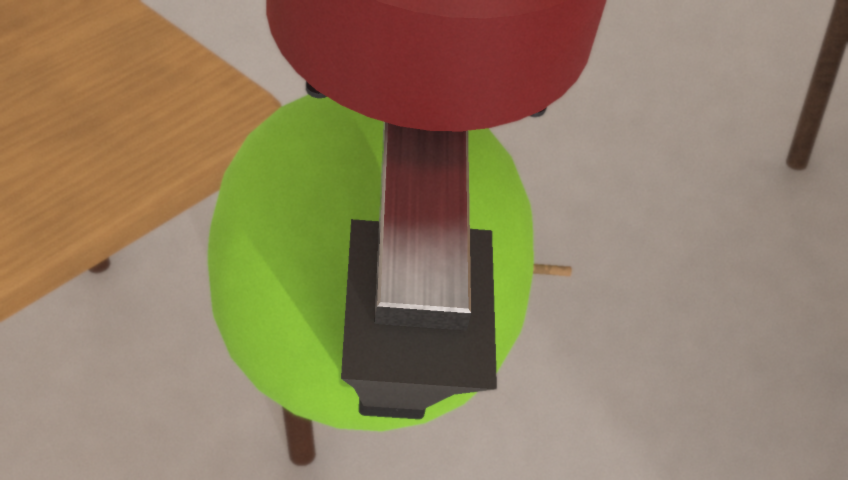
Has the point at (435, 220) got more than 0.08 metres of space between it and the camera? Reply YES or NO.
YES
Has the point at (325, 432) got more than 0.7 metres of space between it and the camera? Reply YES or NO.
YES
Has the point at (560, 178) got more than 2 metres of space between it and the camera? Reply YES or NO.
NO
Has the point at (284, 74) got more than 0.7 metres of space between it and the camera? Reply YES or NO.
YES
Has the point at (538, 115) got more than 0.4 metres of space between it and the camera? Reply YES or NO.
NO
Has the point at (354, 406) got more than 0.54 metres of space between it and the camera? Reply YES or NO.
NO
